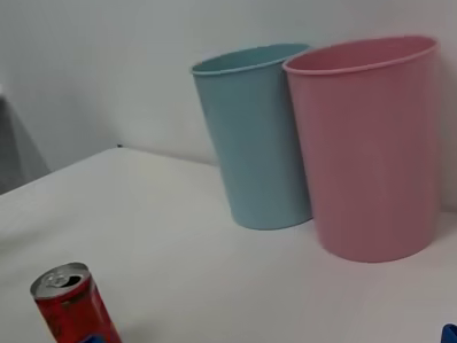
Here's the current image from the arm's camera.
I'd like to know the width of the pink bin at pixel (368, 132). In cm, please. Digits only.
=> 14.5
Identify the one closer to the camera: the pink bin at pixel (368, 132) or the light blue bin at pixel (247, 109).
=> pink bin
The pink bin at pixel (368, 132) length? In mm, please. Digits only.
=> 263
